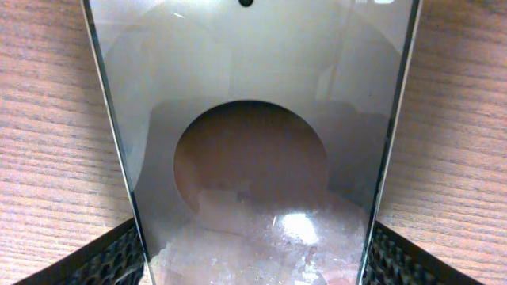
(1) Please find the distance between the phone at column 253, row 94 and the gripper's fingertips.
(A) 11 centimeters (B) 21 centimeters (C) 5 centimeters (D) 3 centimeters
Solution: C
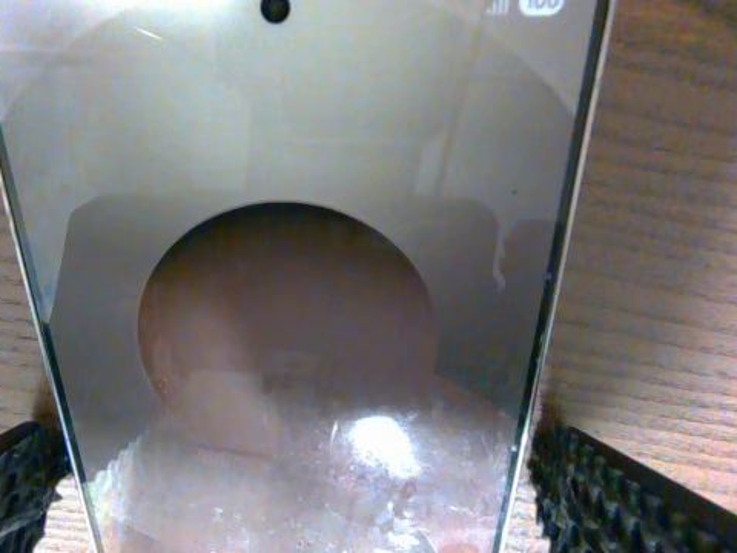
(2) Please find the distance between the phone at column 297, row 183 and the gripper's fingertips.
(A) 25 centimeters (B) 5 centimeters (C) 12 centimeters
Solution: B
